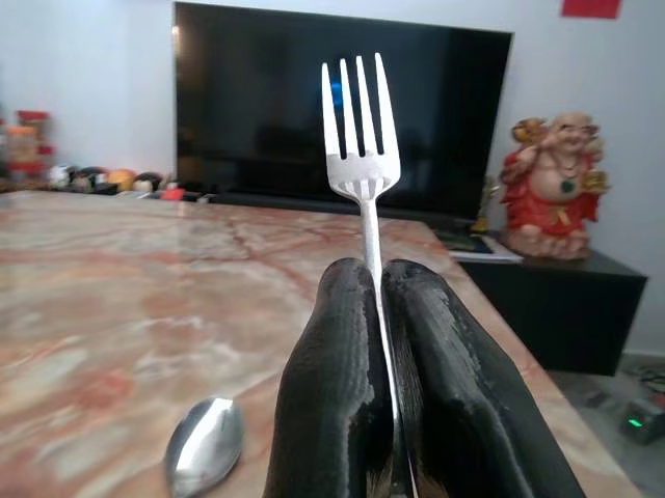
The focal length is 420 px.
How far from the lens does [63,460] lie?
0.217m

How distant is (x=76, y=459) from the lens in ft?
0.717

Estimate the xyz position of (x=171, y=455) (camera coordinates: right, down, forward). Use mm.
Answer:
(-80, 104, 206)

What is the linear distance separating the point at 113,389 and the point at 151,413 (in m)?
0.039

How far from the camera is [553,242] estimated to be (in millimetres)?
1269

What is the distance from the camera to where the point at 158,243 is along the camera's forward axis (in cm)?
57.0

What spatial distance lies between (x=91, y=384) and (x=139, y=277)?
190 millimetres

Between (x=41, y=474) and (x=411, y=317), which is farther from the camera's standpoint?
(x=41, y=474)

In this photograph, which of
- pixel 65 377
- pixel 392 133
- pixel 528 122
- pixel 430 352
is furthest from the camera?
pixel 528 122

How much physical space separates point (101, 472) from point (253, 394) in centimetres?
9.5

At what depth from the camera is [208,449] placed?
0.203 m

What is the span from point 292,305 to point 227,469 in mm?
219

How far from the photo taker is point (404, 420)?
6.9 cm

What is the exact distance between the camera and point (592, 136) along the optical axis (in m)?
1.271

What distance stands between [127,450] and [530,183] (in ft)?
4.348

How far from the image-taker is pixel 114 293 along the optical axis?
1.348 ft

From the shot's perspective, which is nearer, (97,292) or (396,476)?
(396,476)

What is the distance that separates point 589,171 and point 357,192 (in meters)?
1.411

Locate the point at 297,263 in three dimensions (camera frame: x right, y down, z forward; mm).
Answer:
(-46, 22, 537)

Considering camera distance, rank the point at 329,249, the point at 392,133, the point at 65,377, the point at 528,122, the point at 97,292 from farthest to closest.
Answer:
the point at 528,122
the point at 329,249
the point at 97,292
the point at 65,377
the point at 392,133

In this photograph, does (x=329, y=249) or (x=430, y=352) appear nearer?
(x=430, y=352)

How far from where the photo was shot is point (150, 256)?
51.7cm

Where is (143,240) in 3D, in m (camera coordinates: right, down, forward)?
(-0.265, -0.008, 0.582)
